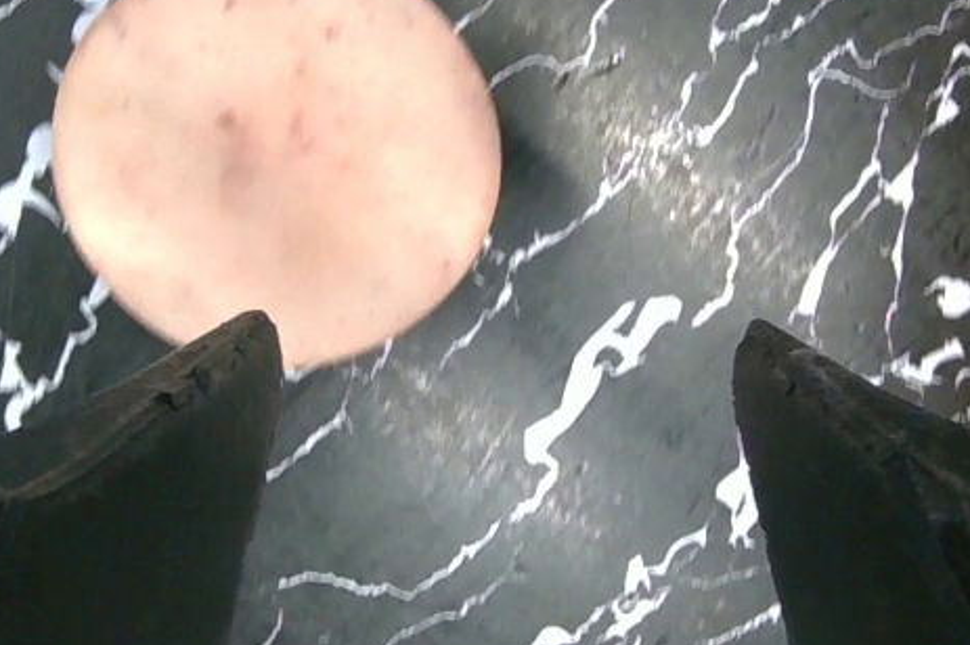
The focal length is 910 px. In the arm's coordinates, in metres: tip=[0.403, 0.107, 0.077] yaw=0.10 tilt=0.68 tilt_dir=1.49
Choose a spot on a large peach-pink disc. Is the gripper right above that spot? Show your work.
Large peach-pink disc: pixel (277, 147)
Going straight down, the gripper lands at: (475, 267)
Gap right in the picture ≈ -0.040 m
Gap up in the picture ≈ 0.026 m
Picture right, in the arm's axes = (cos(yaw), sin(yaw)) = (cos(0.10), sin(0.10)) = (0.995, 0.100)
Picture up, in the arm's axes = (-sin(yaw), cos(yaw)) = (-0.100, 0.995)
Move = gap right × picture right + gap up × picture up = -0.040 × (0.995, 0.100) + 0.026 × (-0.100, 0.995) = (-0.042, 0.022) m
New position = tip + move = (0.403, 0.107) + (-0.042, 0.022) = (0.361, 0.129) m
Length of the move = √((-0.042)² + 0.022²) = 0.047 m
Lined up (within 0.02 m)? 0.047 ≥ 0.02, so no
